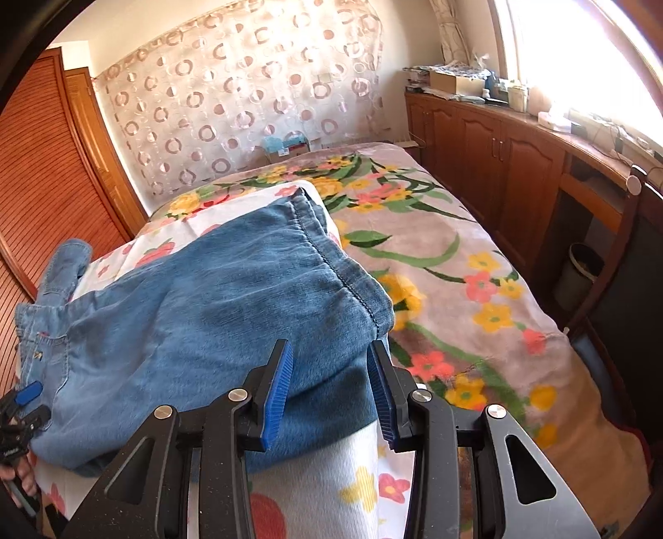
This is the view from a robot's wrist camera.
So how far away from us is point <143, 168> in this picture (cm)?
~157.8 cm.
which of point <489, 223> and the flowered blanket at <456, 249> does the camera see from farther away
Point <489, 223>.
